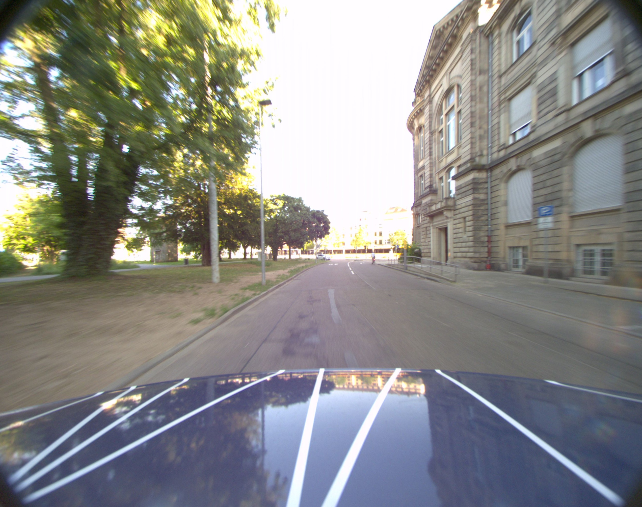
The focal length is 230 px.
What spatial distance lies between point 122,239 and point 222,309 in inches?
305

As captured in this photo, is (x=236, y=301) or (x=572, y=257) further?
(x=572, y=257)

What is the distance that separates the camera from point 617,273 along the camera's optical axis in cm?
815

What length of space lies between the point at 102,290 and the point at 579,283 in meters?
18.6

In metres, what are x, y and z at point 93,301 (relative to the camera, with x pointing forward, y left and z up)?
(6.77, 6.86, -1.37)

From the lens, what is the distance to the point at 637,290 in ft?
25.0

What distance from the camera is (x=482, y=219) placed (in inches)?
569

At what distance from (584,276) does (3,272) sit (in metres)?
37.0

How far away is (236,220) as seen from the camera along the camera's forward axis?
20272mm

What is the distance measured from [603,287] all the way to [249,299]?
13.2 m

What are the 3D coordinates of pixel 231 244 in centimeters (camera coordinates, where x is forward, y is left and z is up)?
(2085, 839, 110)

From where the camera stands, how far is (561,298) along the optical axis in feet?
25.4

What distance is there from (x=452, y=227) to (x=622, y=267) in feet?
30.0

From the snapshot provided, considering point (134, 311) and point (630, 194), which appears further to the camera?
point (630, 194)

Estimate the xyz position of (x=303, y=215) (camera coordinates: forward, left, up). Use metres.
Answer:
(31.87, 2.65, 5.66)

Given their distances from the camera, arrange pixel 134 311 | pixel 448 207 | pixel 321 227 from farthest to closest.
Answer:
pixel 321 227
pixel 448 207
pixel 134 311

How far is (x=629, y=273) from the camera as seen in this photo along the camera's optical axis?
7832 millimetres

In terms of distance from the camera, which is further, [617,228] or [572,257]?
[572,257]

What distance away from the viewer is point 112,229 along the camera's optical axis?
9.34 m

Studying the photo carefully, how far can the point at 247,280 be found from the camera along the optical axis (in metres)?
13.1

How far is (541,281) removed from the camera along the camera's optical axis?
431 inches

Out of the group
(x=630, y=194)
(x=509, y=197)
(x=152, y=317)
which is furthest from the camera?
(x=509, y=197)

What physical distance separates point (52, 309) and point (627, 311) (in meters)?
15.4
